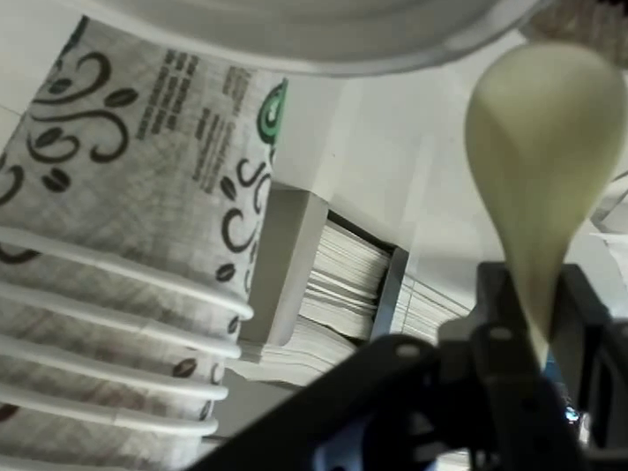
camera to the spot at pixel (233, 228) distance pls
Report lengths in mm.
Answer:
196 mm.
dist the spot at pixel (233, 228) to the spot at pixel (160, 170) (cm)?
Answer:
2.7 cm.
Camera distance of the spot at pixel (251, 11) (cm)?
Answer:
16.2 cm.
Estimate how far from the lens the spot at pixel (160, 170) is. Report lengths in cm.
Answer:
18.3 cm.
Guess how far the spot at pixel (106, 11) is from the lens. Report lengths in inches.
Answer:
6.7 in.
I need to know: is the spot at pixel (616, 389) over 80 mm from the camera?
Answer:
Yes.
